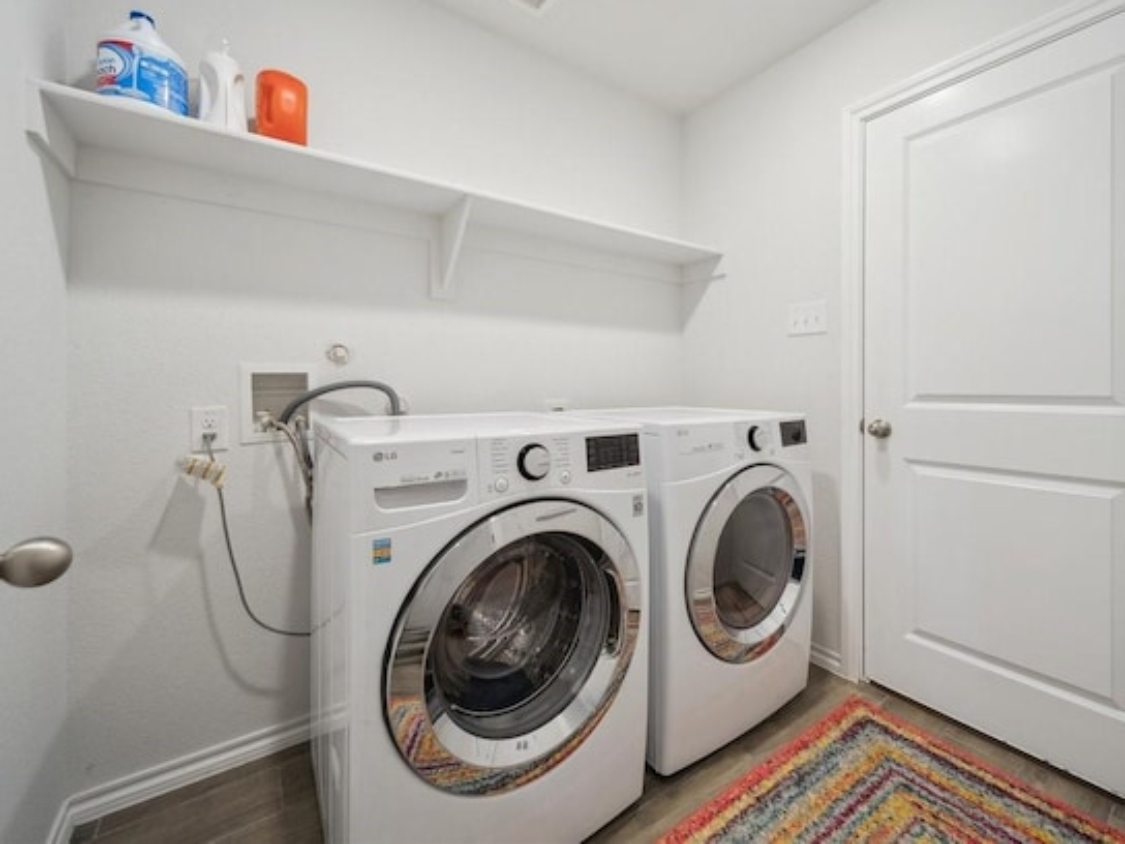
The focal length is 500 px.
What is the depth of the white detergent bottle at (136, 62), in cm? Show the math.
Edge pixels: (142, 10), (142, 101)
True size: about 20.6 cm
Size in the image = 101 - 10 = 91 px
Distance from the camera = focal length * true size / size in the image = 500 * 20.6 / 91 = 113.2 cm
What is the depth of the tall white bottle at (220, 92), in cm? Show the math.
Edge pixels: (223, 40), (229, 131)
True size: about 22.4 cm
Size in the image = sqrt((229 - 223)^2 + (131 - 40)^2) = 91 px
Distance from the camera = focal length * true size / size in the image = 500 * 22.4 / 91 = 123.1 cm
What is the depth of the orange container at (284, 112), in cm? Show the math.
Edge pixels: (281, 70), (281, 141)
True size: about 18.8 cm
Size in the image = 141 - 70 = 71 px
Distance from the camera = focal length * true size / size in the image = 500 * 18.8 / 71 = 132.4 cm
